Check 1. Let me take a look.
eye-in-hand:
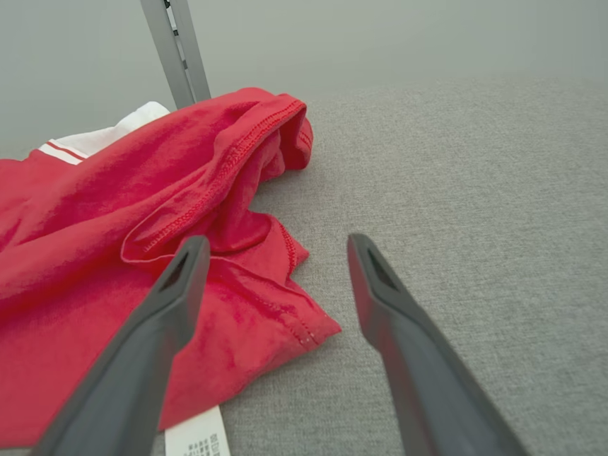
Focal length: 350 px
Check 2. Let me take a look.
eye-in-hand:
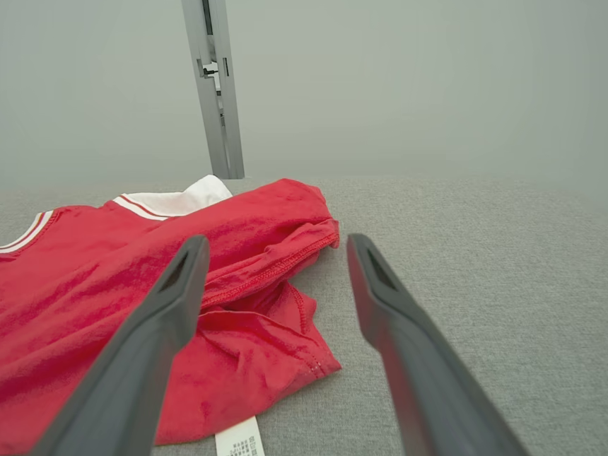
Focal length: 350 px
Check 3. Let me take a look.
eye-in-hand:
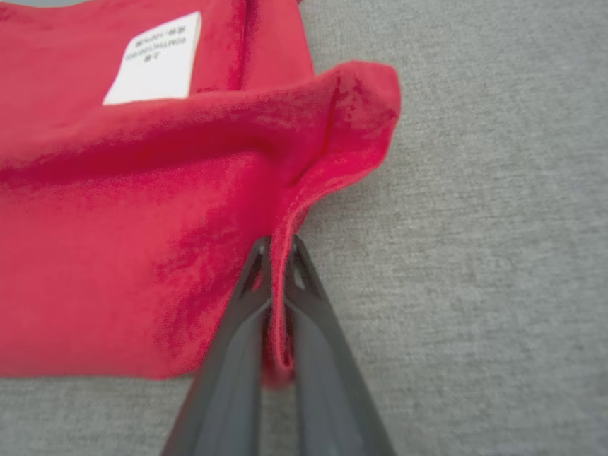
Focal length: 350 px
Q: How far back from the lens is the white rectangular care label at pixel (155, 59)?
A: 9.5 centimeters
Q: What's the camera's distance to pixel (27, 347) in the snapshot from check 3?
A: 9.2 centimeters
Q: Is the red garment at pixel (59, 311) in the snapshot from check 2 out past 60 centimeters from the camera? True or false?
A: false
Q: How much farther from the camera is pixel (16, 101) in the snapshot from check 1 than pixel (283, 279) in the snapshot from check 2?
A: 38.6 centimeters
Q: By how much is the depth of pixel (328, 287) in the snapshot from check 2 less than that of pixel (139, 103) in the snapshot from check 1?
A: 38.0 centimeters
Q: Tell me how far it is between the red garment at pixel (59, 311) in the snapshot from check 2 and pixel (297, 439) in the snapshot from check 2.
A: 19.1 centimeters
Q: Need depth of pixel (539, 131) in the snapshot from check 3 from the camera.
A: 11.8 centimeters
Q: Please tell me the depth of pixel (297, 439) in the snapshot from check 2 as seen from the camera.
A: 19.9 centimeters
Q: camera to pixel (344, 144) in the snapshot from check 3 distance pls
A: 10.6 centimeters
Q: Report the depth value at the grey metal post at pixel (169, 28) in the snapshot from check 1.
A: 59.1 centimeters
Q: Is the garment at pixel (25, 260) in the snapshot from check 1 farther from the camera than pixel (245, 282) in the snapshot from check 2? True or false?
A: false
